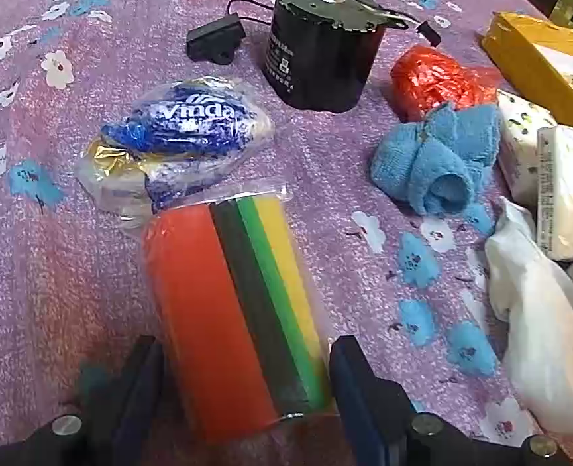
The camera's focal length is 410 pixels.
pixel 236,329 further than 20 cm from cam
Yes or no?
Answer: no
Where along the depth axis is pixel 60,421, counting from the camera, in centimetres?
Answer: 7.0
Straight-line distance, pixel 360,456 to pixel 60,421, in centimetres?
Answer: 6.6
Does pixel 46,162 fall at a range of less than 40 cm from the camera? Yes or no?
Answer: yes
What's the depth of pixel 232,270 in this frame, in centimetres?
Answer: 12.3
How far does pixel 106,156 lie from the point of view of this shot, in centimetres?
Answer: 14.5
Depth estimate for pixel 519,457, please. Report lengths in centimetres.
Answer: 6.7
